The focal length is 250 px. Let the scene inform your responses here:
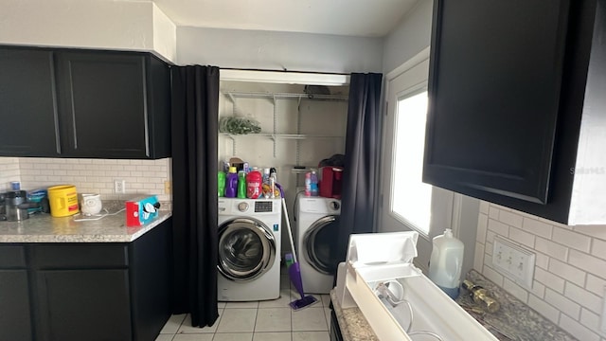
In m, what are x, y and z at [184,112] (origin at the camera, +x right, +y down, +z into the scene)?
(-1.00, -0.49, 2.12)

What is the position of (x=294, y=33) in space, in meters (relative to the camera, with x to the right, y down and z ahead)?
(-0.08, -1.22, 2.24)

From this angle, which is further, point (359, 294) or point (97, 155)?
point (97, 155)

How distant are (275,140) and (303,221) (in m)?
1.04

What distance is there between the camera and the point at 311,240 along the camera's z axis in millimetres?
2428

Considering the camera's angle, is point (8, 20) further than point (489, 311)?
Yes

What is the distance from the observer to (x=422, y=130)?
1.70 m

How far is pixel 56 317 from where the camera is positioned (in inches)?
65.1

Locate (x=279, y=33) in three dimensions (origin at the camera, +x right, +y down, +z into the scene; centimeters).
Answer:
(-21, -121, 223)

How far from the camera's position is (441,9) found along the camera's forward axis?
840 millimetres

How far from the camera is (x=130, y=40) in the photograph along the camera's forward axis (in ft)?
6.01

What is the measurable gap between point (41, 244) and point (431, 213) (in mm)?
2423

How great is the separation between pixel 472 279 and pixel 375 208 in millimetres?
1334

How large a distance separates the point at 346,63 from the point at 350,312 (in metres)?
2.02

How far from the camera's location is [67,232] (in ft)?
5.38

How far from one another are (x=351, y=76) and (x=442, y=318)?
1.90 m

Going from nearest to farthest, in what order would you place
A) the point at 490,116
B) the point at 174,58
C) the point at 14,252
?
the point at 490,116 → the point at 14,252 → the point at 174,58

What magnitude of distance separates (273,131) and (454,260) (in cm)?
229

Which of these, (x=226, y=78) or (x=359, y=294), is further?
(x=226, y=78)

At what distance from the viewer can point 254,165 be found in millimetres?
2973

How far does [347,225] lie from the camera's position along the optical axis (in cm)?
228

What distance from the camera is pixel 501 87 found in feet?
1.99

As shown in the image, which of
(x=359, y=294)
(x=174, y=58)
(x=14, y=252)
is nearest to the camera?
(x=359, y=294)
